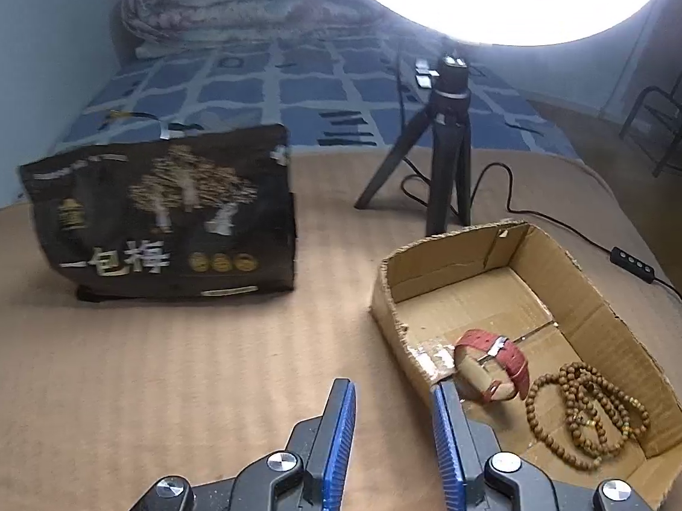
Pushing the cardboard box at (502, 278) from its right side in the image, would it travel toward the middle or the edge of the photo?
the middle
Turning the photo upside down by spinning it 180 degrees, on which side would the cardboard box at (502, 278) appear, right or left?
left
